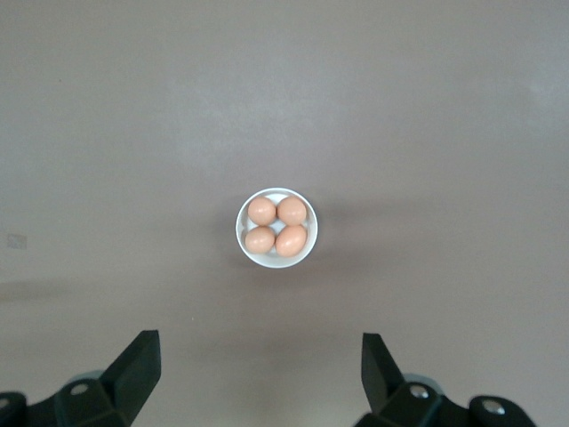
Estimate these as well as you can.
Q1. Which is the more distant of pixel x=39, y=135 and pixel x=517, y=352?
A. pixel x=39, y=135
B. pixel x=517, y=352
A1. B

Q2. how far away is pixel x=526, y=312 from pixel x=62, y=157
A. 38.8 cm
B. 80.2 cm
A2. B

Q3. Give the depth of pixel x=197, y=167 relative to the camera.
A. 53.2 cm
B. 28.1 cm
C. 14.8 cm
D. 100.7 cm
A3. A

